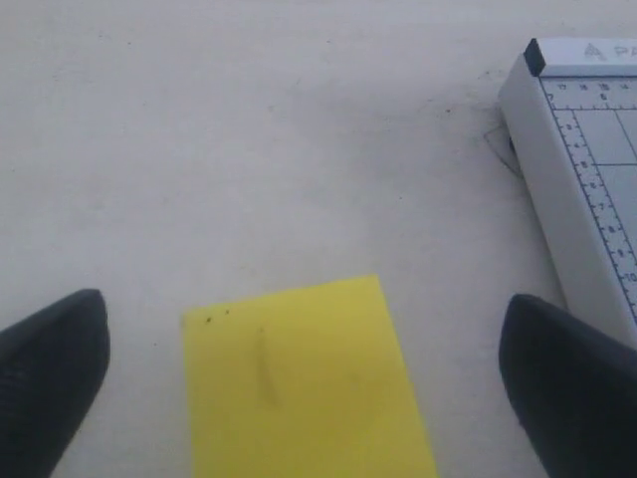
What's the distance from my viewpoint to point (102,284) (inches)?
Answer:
8.2 in.
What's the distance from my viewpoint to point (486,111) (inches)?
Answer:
10.7 in.
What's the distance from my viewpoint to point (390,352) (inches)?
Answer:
5.8 in.
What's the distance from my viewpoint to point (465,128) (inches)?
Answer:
10.4 in.
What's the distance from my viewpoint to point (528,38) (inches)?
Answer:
11.9 in.
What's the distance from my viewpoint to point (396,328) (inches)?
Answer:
8.1 in.
